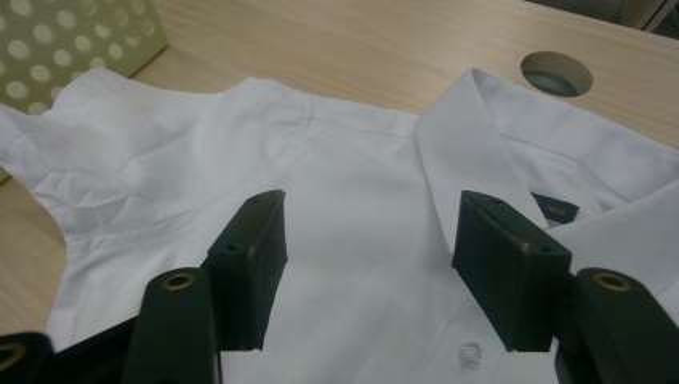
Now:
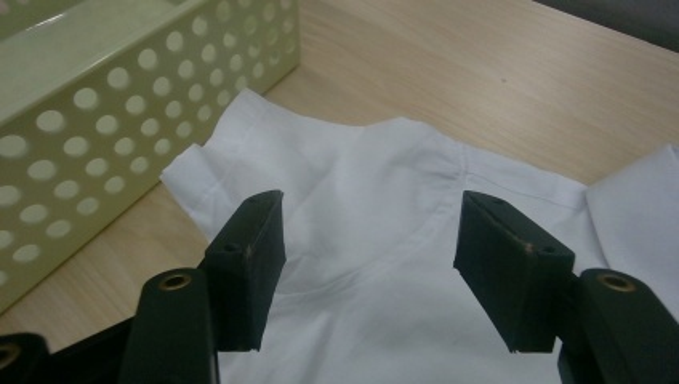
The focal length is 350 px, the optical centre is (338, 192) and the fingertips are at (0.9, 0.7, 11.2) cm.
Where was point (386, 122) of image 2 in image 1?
[239, 84]
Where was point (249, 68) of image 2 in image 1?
[101, 48]
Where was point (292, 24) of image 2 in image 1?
[143, 5]
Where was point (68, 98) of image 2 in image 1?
out of view
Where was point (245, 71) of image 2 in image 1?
[98, 52]
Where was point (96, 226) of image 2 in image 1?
out of view
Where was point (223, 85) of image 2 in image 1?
[73, 66]
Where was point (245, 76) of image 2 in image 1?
[101, 57]
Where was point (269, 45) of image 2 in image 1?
[121, 26]
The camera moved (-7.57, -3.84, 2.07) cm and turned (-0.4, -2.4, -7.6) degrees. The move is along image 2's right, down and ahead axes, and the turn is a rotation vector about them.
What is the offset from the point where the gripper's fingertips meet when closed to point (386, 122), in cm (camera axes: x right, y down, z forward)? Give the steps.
Match in image 1: (239, 84)
Lens distortion: small
Corrected for the turn = (239, 84) rotated by (0.4, 2.4, 7.6) degrees = (270, 71)
Parallax in x = 270 - 386 = -116 px
Pixels from centre = 270 - 338 = -68 px
Depth = (focal length · move right - pixels from centre · move ahead) / parallax = (350 · (-7.57) - (-68) · 2.07) / (-116) = (-2649.5 - (-140.76)) / (-116) = -2508.74 / (-116) = 21.6 cm
Right of the camera = (x - centre x) · depth / focal length = (386 - 338) · 21.6 / 350 = 3.0 cm
Down from the camera = (y - centre y) · depth / focal length = (122 - 192) · 21.6 / 350 = -4.3 cm
Offset = (right, down, depth) - fingertips = (3.0, -4.3, 21.6) - (0.9, 0.7, 11.2) = (2.1, -5.0, 10.4) cm
Would the fingertips close on that exact spot? no
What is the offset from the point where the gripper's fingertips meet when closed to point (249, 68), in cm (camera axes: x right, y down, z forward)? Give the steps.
Match in image 1: (101, 48)
Lens distortion: small
Corrected for the turn = (101, 48) rotated by (0.4, 2.4, 7.6) degrees = (142, 20)
Parallax in x = 142 - 249 = -107 px
Pixels from centre = 142 - 338 = -196 px
Depth = (focal length · move right - pixels from centre · move ahead) / parallax = (350 · (-7.57) - (-196) · 2.07) / (-107) = (-2649.5 - (-405.72)) / (-107) = -2243.78 / (-107) = 21.0 cm
Right of the camera = (x - centre x) · depth / focal length = (249 - 338) · 21.0 / 350 = -5.3 cm
Down from the camera = (y - centre y) · depth / focal length = (68 - 192) · 21.0 / 350 = -7.4 cm
Offset = (right, down, depth) - fingertips = (-5.3, -7.4, 21.0) - (0.9, 0.7, 11.2) = (-6.2, -8.1, 9.8) cm
Would the fingertips close on that exact spot? no
